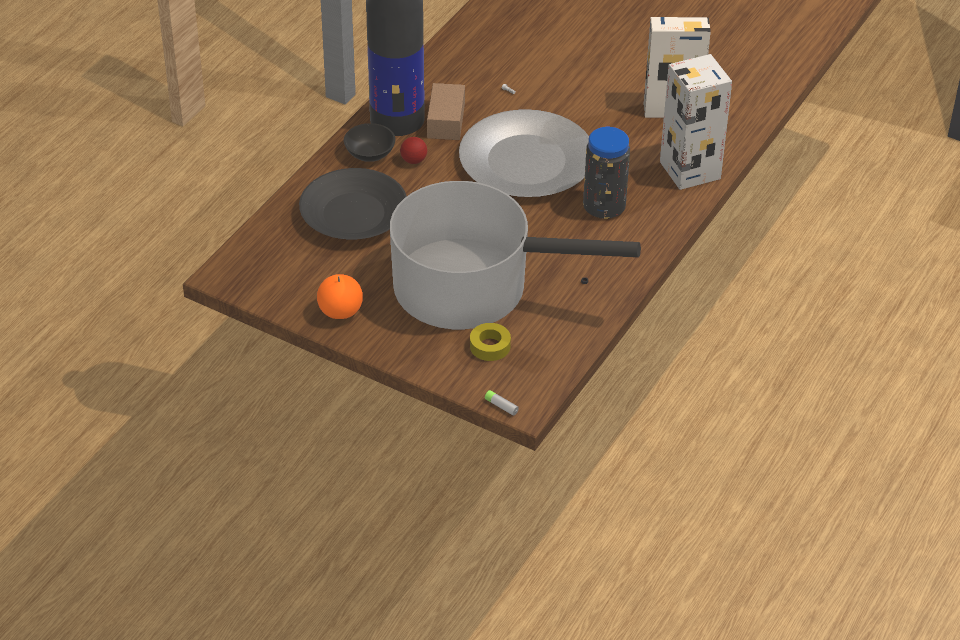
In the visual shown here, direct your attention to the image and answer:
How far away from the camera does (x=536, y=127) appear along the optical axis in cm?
336.3

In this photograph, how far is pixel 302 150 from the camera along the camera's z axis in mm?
4551

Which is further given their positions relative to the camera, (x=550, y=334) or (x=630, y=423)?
(x=630, y=423)

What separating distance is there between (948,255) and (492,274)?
1.649 meters

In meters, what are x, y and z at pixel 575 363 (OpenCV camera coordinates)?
(0.136, 0.062, 2.998)

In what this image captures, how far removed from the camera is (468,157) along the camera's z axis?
129.87 inches

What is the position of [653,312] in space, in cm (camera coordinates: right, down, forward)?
(34.7, -1.5, 420.1)

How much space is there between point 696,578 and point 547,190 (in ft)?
2.816

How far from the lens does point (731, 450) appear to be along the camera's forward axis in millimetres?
3937

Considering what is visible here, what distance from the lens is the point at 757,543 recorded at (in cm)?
377.7

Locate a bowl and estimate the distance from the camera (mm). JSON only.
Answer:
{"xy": [369, 141], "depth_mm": 3339}

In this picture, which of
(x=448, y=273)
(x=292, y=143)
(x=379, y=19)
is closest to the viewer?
(x=448, y=273)

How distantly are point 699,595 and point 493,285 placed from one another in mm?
947

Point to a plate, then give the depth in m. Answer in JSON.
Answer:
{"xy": [525, 152], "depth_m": 3.326}

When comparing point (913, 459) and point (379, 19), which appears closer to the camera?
point (379, 19)

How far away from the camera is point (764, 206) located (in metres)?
4.433

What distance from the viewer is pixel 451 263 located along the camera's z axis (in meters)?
3.140

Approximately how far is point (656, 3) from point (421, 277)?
88.5 centimetres

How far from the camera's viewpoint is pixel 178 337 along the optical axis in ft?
13.575
